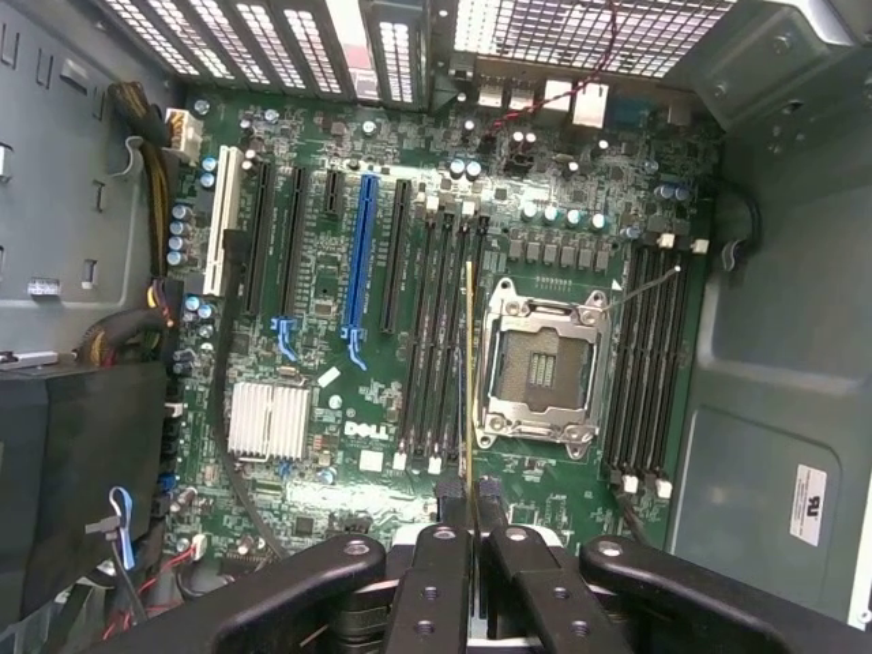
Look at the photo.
Q: Can I get the width of the heatsink?
[A] 0.085 m
[B] 0.046 m
A: [B] 0.046 m
Q: What's the length of the vector from the motherboard near (409, 342) to the heatsink near (270, 420)?
[A] 0.153 m
[B] 0.094 m
[C] 0.036 m
[D] 0.058 m
A: [B] 0.094 m
Q: The heatsink is how far from the camera?
[A] 0.087 m
[B] 0.606 m
[C] 0.317 m
[D] 0.166 m
A: [C] 0.317 m
